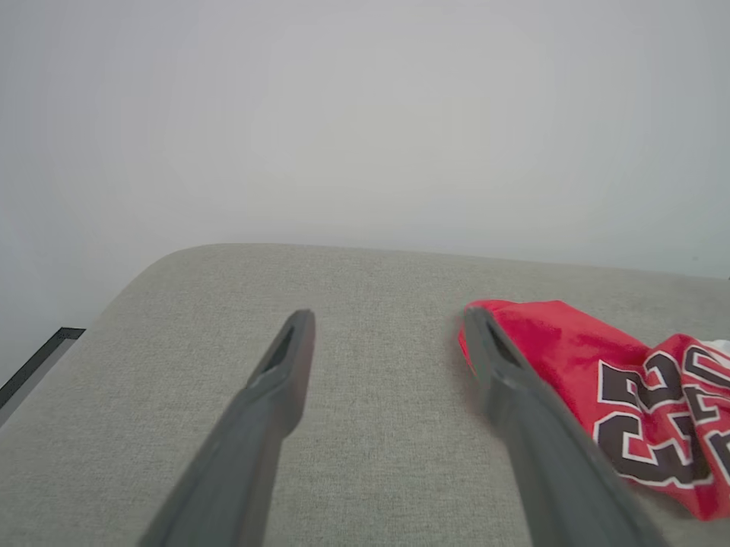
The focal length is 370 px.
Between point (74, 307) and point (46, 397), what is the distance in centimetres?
50.7

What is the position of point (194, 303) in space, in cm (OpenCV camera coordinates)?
(-17.7, 3.1, 40.1)

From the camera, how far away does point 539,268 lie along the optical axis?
0.434 m

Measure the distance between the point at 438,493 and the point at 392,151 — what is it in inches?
17.92

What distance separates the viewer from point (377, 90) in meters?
0.509

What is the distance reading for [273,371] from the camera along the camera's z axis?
0.081 m

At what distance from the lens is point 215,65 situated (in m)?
0.495

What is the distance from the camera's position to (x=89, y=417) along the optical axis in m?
0.289

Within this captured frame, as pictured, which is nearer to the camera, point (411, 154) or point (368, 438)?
point (368, 438)

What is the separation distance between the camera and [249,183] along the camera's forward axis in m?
0.586

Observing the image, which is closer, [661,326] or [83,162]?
[661,326]

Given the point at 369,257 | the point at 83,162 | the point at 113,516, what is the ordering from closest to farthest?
the point at 113,516
the point at 369,257
the point at 83,162

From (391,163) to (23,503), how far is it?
1.703 feet

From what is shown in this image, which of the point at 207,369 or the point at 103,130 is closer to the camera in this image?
the point at 207,369

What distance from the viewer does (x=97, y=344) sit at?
359 mm

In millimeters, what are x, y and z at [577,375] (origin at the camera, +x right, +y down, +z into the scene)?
(158, 76, 267)

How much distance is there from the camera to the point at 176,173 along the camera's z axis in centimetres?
57.9

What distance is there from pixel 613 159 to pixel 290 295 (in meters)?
0.537

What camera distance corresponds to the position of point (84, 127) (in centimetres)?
54.1

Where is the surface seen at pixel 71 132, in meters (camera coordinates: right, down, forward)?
(-0.424, -0.204, 0.545)

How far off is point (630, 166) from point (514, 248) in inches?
8.83

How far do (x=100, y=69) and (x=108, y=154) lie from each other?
12.0 centimetres

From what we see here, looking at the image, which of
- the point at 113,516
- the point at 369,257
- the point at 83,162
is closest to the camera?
the point at 113,516
